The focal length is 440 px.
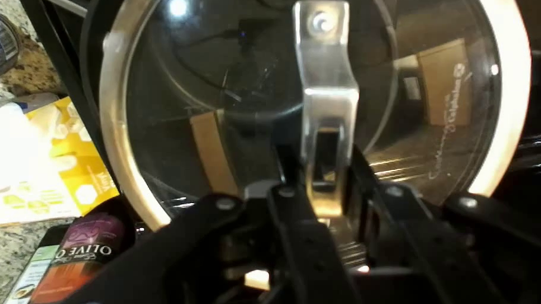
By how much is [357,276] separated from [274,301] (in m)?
0.020

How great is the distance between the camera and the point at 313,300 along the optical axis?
78 millimetres

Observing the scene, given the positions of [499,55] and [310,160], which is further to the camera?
[499,55]

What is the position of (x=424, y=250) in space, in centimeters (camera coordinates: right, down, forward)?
(3.3, 2.1, 9.7)

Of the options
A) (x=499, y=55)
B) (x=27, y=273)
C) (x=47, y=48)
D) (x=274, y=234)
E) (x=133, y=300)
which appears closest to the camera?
(x=133, y=300)

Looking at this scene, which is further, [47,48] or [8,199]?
[8,199]

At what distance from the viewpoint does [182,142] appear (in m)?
0.204

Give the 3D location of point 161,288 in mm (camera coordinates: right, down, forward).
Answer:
(-23, 28, 90)

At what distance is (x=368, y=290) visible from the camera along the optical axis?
0.305ft

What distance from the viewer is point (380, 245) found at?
12.6 cm

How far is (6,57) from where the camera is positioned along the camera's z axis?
15.06 inches

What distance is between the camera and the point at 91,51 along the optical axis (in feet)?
0.756

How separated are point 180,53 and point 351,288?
0.137 metres

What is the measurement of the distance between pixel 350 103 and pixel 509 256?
60mm

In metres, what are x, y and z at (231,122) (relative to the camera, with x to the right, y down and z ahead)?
(-0.018, -0.014, 0.201)

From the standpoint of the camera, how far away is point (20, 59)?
1.365ft

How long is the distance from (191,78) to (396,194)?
0.349 ft

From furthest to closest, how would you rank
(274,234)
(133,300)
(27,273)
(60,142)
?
(27,273) → (60,142) → (274,234) → (133,300)

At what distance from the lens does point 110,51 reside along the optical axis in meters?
0.180

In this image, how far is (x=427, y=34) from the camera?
18.5 cm

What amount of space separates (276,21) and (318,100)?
0.193 ft

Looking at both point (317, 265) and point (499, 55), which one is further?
point (499, 55)

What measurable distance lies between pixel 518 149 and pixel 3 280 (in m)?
0.641
